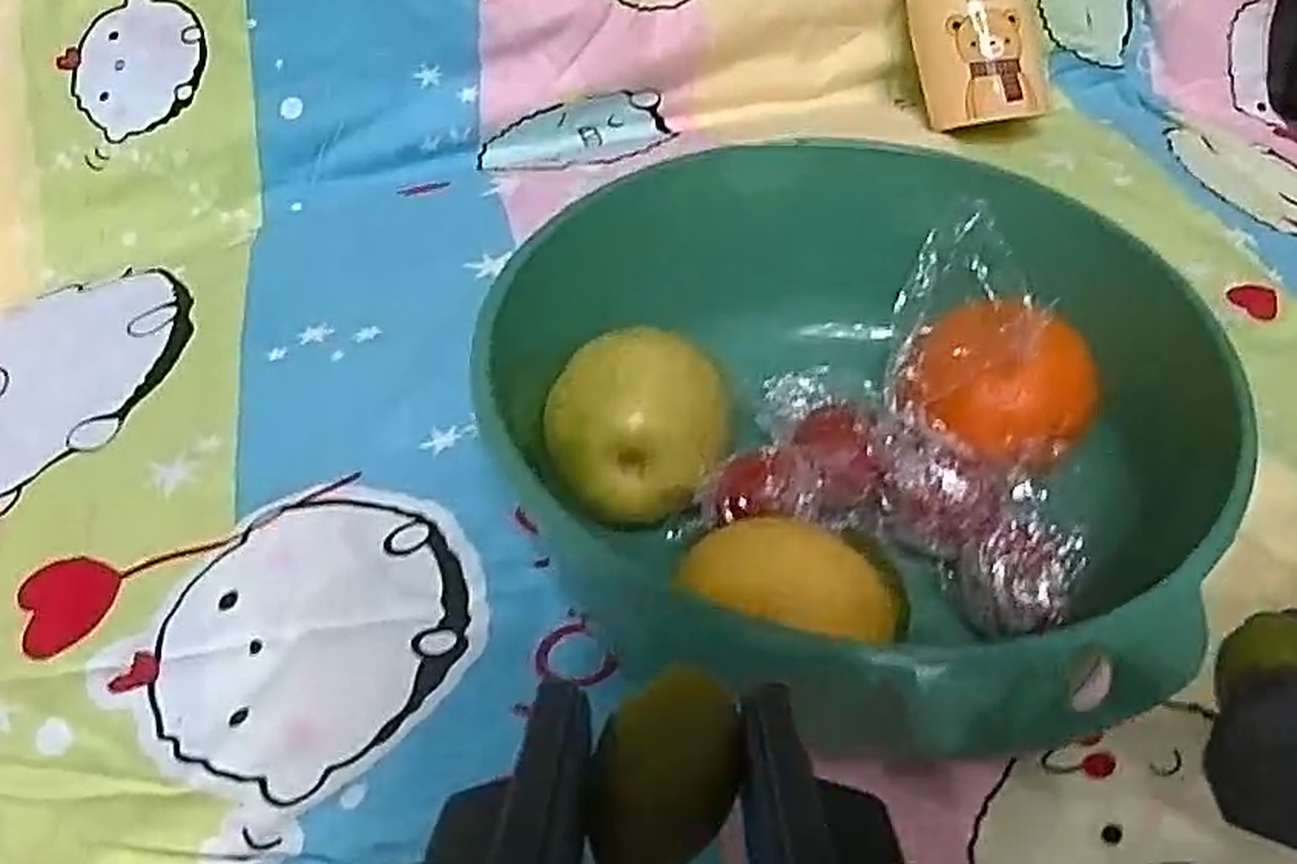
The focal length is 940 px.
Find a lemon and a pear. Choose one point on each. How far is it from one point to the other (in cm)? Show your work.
Lemon: at (785, 579), depth ≈ 21.5 cm
Pear: at (634, 424), depth ≈ 25.4 cm
Difference across the image ≈ 5.2 cm
Depth difference = 25.4 - 21.5 = 3.9 cm
Distance = √(difference across the image² + depth difference²) = √(5.2² + 3.9²) = 6.5 cm
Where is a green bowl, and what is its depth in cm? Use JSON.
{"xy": [1179, 611], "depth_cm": 17.0}
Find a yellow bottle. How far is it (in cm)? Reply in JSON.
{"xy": [964, 9], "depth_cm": 43.2}
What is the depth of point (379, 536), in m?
0.281
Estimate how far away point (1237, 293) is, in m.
0.381
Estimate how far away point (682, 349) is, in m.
0.266
